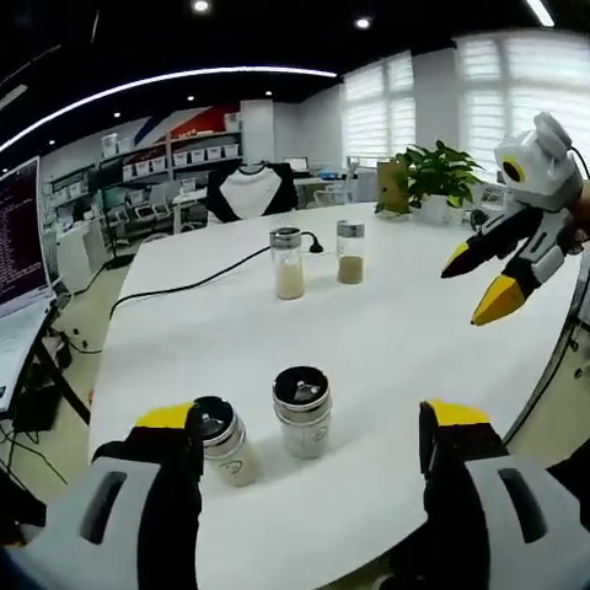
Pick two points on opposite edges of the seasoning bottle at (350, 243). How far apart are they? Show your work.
True size: about 12.5 cm
Edges: (350, 221), (350, 283)
Size in pixels = 283 - 221 = 62 px
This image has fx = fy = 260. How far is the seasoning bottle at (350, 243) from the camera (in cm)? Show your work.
Depth = focal length * true size / size in pixels = 260 * 12.5 / 62 = 52.4 cm
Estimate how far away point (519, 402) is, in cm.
22.9
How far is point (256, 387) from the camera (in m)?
0.297
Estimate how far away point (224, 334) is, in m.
0.391
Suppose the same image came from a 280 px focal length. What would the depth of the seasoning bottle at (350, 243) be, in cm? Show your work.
Depth = focal length * true size / size in pixels = 280 * 12.5 / 62 = 56.5 cm
